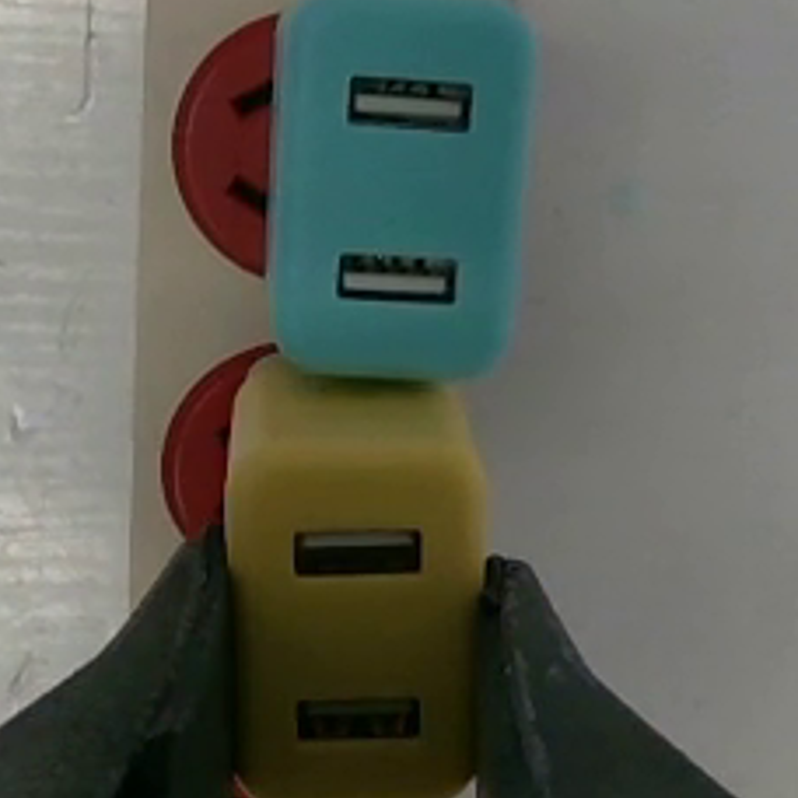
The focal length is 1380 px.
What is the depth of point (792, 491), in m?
0.240
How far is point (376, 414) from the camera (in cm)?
14.0
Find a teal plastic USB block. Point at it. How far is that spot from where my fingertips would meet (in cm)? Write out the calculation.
Where the fingertips would meet: at (377, 585), depth ≈ 14.9 cm
Teal plastic USB block: at (404, 176), depth ≈ 13.8 cm
Forward = object depth - fingertip depth = 13.8 - 14.9 = -1.1 cm
Right of the fingertips ≈ 0.3 cm
Down from the fingertips ≈ -4.2 cm
Total distance = √(forward² + right² + down²) = √((-1.1)² + 0.3² + (-4.2)²) = 4.4 cm
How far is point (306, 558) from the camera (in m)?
0.133
